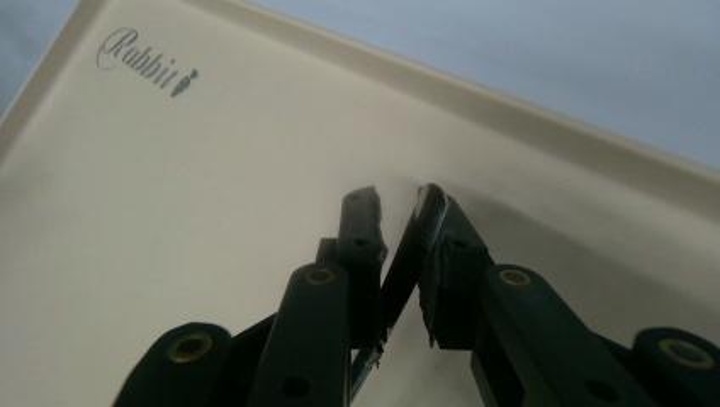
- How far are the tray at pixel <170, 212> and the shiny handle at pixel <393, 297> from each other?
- Just about 13.9 cm.
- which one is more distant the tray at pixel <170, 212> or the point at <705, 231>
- The tray at pixel <170, 212> is deeper.
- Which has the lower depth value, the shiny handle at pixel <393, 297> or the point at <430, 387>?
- The shiny handle at pixel <393, 297>, by the look of it.
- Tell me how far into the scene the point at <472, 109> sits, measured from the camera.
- About 12.5 cm.
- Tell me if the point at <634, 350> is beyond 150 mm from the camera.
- No
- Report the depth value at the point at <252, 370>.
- It's about 6.5 cm away.
